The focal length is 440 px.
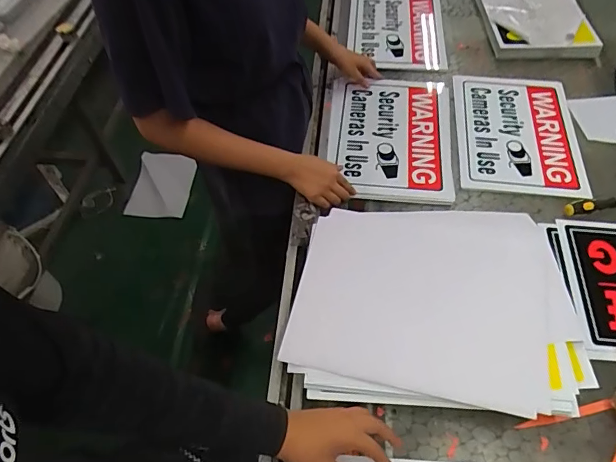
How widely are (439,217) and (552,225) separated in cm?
23.4

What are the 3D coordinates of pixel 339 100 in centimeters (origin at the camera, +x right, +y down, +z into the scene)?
(7.4, -30.4, 101.6)

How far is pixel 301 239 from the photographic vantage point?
2.469 feet

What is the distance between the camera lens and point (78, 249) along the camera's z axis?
1812mm

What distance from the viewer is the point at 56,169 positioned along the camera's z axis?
6.448 feet

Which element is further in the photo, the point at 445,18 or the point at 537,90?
the point at 445,18

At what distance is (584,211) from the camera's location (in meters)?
0.802

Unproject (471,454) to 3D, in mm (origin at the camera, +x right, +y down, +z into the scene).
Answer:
(227, 310, 593)

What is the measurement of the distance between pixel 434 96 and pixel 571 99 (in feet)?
1.074

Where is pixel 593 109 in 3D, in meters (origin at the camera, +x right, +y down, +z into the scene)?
(0.668, -0.284, 0.990)

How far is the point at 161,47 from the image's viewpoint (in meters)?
0.632

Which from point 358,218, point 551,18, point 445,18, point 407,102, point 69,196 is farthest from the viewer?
point 69,196

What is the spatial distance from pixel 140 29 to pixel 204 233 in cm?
126.9

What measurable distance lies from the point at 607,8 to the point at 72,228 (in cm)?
205.0

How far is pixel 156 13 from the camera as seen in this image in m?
0.604

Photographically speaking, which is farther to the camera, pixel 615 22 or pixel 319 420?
pixel 615 22

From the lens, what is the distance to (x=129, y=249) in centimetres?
183.5

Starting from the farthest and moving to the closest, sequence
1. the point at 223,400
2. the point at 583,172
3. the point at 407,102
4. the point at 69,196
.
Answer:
the point at 69,196 > the point at 407,102 > the point at 583,172 > the point at 223,400

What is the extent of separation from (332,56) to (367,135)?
235 millimetres

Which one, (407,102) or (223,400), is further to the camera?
(407,102)

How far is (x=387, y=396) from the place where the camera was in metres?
0.586

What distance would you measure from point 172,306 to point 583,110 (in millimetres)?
1433

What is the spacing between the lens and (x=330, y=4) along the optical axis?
1.227 metres
